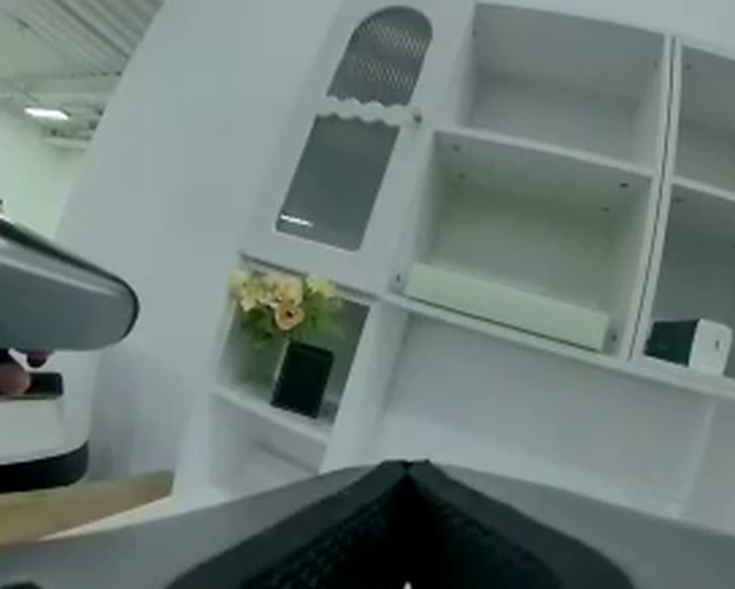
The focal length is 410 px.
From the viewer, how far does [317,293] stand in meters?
0.631

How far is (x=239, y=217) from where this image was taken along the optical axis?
1116 millimetres

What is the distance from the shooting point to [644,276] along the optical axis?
54.7cm

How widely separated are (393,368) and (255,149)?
74.1 cm

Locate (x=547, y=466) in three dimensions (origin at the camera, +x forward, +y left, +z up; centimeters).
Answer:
(77.1, -36.7, -36.3)

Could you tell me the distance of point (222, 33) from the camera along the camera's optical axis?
4.190 feet

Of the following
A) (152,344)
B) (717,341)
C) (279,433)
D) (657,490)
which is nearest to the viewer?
(717,341)

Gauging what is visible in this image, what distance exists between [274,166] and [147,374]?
2.514 feet

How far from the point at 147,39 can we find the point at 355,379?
5.599ft

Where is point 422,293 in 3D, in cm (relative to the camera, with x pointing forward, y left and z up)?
(64.6, -8.8, 0.2)

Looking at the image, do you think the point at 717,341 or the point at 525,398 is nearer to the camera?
the point at 717,341

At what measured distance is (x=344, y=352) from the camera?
80.1 cm

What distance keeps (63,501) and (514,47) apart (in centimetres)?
135.9

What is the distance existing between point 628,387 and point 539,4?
812 mm

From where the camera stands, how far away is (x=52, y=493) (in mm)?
704

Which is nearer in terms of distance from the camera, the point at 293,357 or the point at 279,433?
the point at 293,357

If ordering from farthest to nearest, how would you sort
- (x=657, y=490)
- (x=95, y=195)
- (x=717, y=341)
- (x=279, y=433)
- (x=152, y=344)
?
(x=95, y=195)
(x=152, y=344)
(x=279, y=433)
(x=657, y=490)
(x=717, y=341)

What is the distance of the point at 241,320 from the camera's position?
76.6 cm

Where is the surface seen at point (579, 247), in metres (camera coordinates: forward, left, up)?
(0.800, -0.455, 0.098)

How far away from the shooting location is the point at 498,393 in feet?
2.693

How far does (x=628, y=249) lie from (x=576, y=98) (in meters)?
0.442

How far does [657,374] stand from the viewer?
1.750ft
